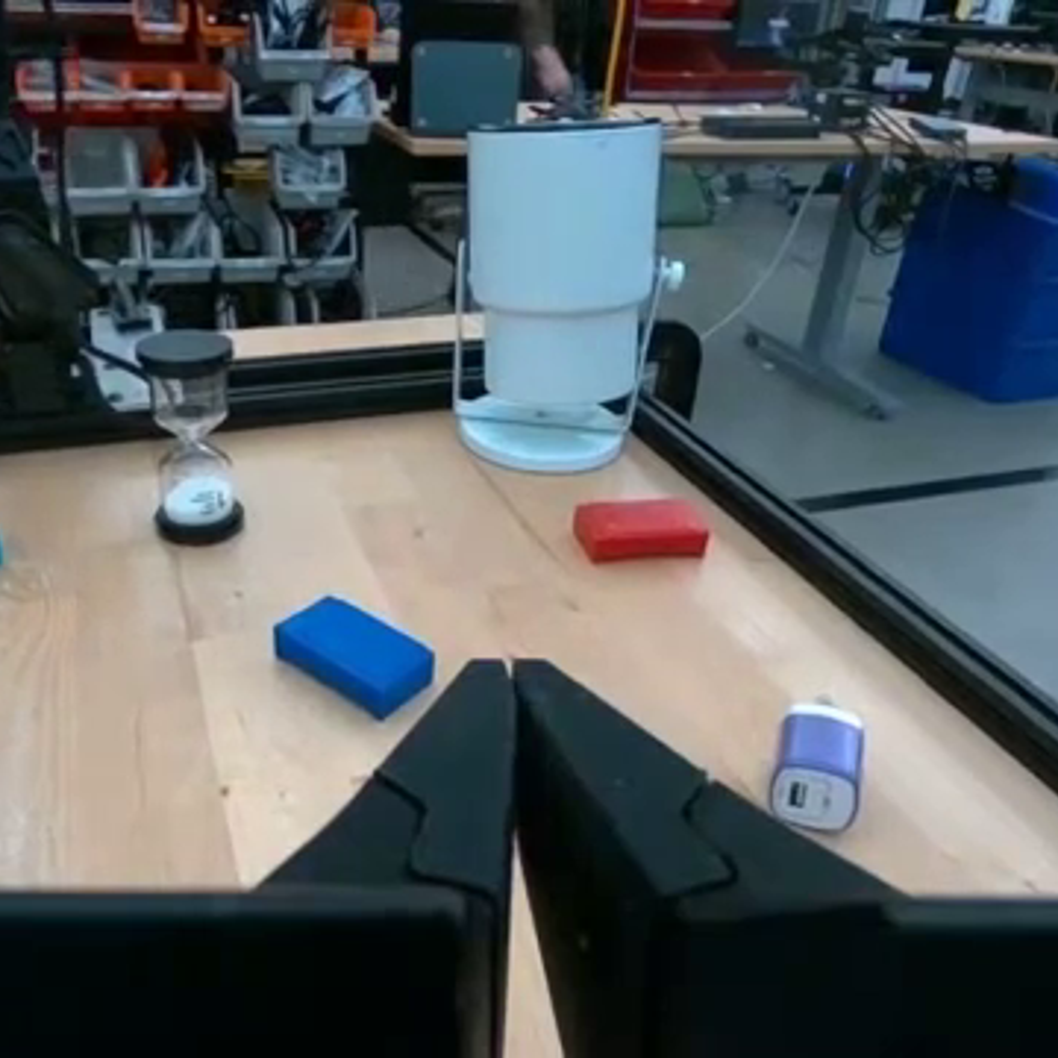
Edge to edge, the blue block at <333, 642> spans 3.5 cm.
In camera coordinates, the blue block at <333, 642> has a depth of 39.8 cm.
